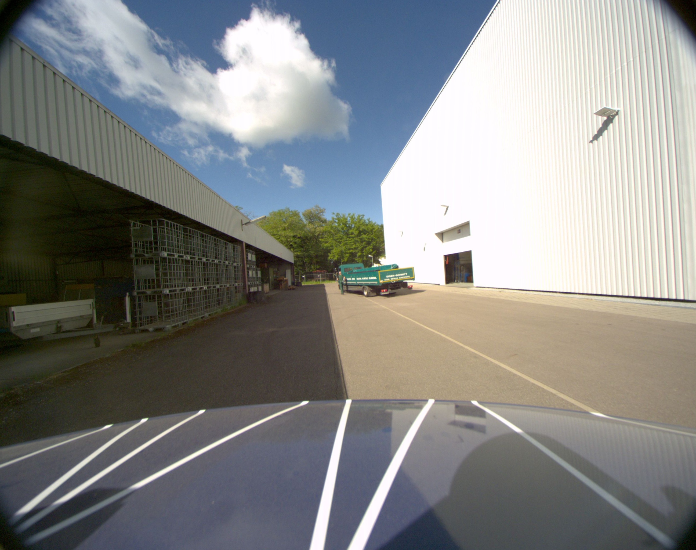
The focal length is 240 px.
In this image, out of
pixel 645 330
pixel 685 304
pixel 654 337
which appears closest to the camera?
pixel 654 337

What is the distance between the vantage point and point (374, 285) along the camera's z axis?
15.3 meters

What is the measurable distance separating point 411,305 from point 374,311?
7.22 feet

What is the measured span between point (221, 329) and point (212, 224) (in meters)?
5.17

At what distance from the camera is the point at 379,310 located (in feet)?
37.0

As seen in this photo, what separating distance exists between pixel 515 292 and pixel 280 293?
19606 mm

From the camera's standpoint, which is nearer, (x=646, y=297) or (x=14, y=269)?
(x=646, y=297)

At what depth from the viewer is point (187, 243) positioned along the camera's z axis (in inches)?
381

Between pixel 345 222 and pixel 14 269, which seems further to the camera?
pixel 345 222

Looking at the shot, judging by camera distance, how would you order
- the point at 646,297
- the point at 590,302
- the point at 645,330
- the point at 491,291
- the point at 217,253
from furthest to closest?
the point at 491,291 → the point at 217,253 → the point at 590,302 → the point at 646,297 → the point at 645,330

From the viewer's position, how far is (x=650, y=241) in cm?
708

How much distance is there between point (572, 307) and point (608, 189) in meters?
4.01

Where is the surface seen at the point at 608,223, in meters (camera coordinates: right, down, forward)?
(8.58, -1.79, 8.08)

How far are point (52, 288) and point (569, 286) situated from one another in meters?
30.6

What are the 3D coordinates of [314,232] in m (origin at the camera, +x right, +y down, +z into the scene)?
(-8.88, -11.36, 61.74)

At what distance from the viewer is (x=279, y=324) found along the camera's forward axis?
8.72 metres

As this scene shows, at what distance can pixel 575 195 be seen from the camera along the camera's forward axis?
29.7 feet

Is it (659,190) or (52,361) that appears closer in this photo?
(52,361)

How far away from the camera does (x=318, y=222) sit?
200ft

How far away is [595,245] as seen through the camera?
28.0 ft

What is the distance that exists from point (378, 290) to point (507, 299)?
7.83 meters

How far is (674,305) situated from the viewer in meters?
6.81

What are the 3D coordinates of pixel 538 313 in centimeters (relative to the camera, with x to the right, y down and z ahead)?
(597, 113, 770)
